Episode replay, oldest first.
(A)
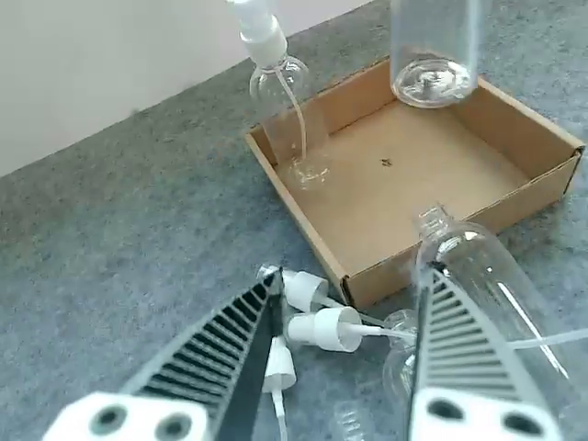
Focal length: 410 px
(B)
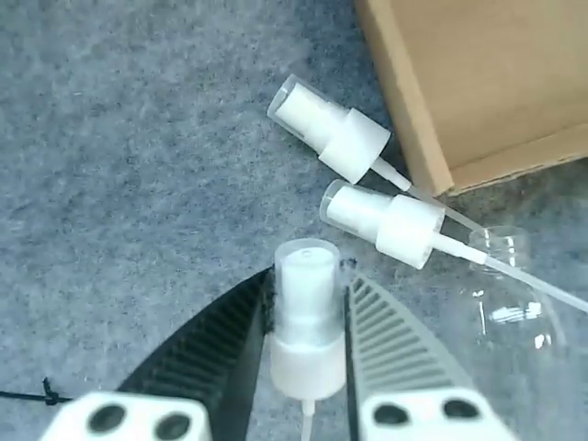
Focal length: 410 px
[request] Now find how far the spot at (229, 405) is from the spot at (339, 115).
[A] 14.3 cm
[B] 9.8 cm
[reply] [B]
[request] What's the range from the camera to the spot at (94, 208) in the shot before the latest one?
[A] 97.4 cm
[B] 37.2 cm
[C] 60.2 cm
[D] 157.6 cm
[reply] [B]
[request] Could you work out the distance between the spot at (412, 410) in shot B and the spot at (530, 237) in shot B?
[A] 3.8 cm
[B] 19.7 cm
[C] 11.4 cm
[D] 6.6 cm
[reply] [C]
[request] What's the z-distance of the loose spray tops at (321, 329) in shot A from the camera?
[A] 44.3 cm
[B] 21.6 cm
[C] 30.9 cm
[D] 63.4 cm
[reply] [B]
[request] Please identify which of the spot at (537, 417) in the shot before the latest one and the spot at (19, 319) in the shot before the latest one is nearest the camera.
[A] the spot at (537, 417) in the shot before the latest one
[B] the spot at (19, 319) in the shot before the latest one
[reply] [A]
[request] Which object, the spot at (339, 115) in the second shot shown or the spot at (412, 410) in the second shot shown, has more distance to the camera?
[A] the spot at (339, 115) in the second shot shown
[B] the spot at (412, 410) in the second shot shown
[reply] [A]
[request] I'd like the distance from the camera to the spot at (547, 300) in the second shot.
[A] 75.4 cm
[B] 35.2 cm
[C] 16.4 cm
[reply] [C]
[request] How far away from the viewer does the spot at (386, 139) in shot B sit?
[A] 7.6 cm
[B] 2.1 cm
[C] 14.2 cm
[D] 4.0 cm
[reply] [C]
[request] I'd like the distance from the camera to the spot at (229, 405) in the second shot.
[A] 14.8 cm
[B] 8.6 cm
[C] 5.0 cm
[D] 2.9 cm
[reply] [B]
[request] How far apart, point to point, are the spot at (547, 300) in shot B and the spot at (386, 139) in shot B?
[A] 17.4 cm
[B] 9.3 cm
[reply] [B]
